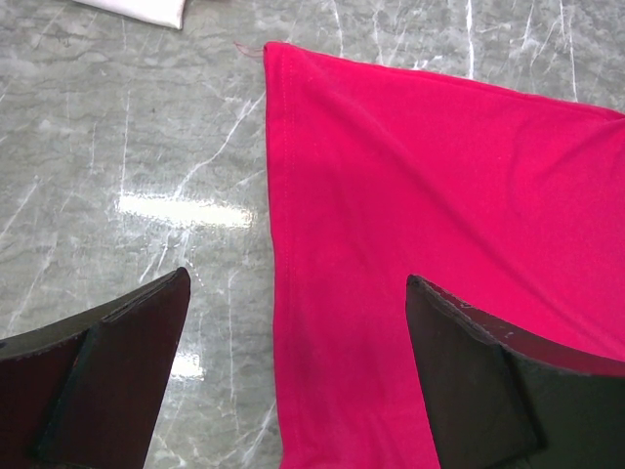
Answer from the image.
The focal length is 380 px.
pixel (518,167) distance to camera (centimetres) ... 34.3
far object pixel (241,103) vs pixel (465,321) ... pixel (241,103)
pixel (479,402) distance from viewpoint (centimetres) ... 8.3
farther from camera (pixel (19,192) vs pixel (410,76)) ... pixel (410,76)
